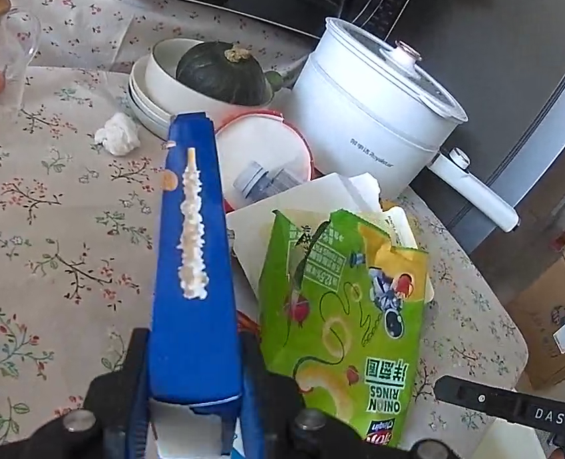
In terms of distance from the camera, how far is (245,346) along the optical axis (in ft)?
0.36

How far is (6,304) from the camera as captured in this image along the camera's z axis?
0.21 m

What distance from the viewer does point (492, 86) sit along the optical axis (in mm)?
635

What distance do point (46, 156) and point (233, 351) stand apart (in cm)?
29.9

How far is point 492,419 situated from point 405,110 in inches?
13.80

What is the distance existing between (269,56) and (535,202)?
20.87 inches

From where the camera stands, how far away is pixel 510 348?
1.615ft

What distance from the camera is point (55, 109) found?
1.189ft

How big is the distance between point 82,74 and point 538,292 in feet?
4.35

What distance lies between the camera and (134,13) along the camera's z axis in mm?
436

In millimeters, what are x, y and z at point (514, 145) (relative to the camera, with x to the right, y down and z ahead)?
(405, -141, 611)

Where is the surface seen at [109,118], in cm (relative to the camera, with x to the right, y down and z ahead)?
(-17.6, -11.9, 38.9)

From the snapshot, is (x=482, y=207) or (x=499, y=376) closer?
(x=499, y=376)

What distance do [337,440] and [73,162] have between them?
0.34 m

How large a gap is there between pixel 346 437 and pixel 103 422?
5.0cm

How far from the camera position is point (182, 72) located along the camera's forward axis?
1.260 ft

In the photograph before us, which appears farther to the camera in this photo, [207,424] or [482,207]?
[482,207]

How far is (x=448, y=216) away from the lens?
714mm

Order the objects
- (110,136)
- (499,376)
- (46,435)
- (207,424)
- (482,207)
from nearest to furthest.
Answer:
1. (46,435)
2. (207,424)
3. (110,136)
4. (499,376)
5. (482,207)

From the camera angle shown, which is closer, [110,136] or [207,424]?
[207,424]

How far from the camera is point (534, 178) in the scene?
584mm

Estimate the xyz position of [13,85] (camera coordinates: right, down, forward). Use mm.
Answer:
(-262, -151, 329)

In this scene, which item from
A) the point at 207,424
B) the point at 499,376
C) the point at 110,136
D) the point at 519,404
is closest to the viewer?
the point at 207,424
